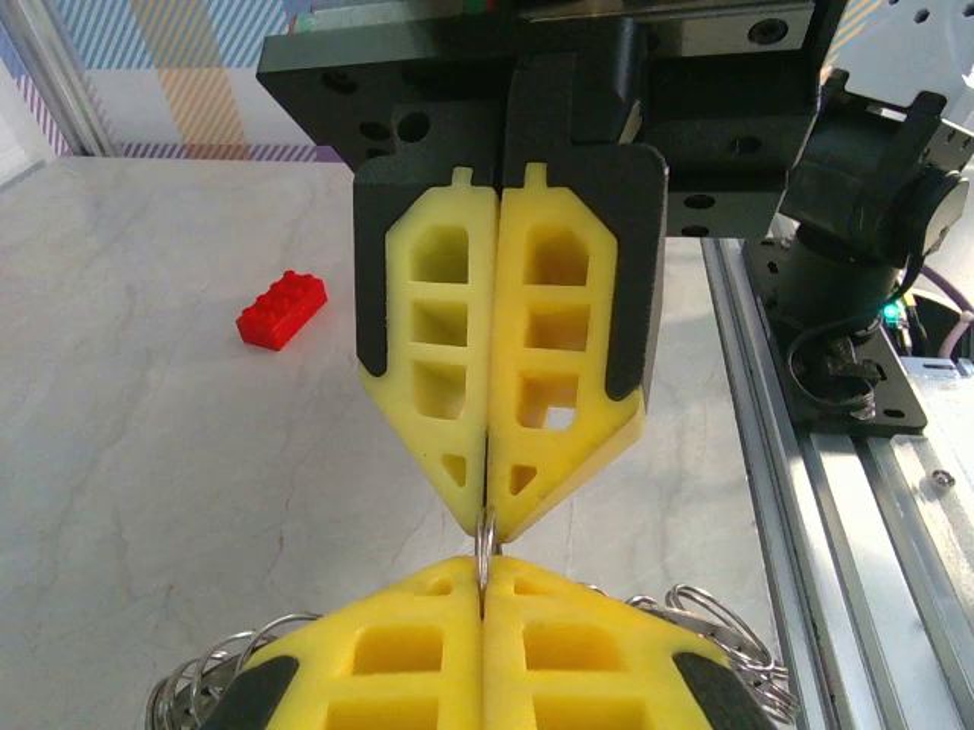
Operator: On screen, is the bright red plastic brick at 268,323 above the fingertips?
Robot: Yes.
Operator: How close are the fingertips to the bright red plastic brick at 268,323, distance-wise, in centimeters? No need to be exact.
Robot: Looks like 35 centimeters.
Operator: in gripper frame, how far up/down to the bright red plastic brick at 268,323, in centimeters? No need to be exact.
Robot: The gripper should go 8 centimeters down.
